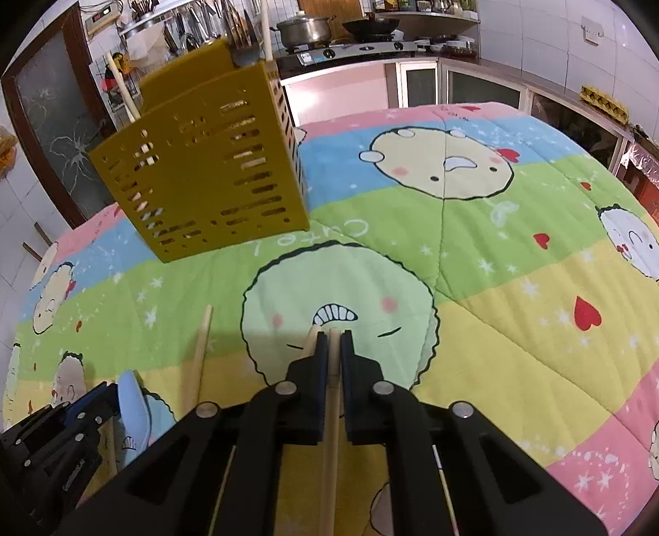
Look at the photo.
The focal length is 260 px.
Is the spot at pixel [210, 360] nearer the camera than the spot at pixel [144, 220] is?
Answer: yes
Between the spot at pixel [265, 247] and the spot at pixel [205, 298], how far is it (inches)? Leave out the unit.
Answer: 2.4
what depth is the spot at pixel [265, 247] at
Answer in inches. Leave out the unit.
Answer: 7.6
